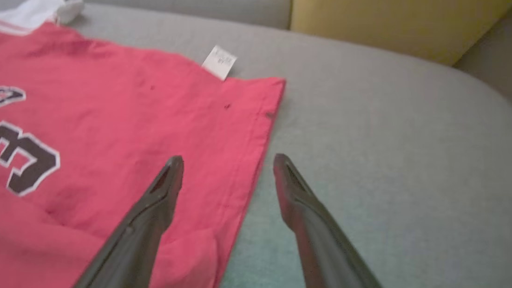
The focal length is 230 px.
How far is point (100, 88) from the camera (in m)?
0.211
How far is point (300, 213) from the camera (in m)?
0.079
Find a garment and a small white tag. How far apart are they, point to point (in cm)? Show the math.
Garment: at (64, 110), depth ~ 19.6 cm
Small white tag: at (219, 62), depth ~ 23.3 cm
Offset in the image plane ~ 14.4 cm
Depth offset = 23.3 - 19.6 = 3.7 cm
Total distance = sqrt(offset in the image plane**2 + depth offset**2) = sqrt(14.4**2 + 3.7**2) = 14.9 cm
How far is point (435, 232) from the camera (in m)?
0.161
